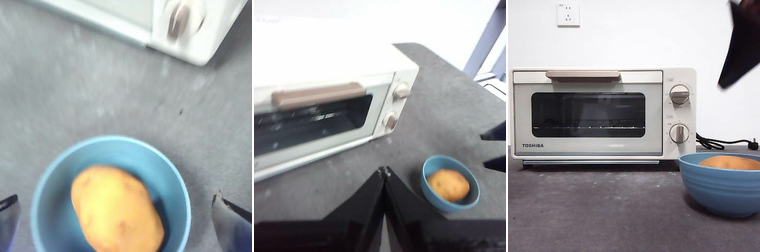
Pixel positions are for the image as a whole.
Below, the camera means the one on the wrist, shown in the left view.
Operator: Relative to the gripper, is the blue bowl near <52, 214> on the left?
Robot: yes
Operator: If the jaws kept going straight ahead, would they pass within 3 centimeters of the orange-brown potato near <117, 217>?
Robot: no
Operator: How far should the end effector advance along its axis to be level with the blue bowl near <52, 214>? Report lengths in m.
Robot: 0.085
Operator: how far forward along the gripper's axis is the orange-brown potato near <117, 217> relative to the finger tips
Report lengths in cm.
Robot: 6.5
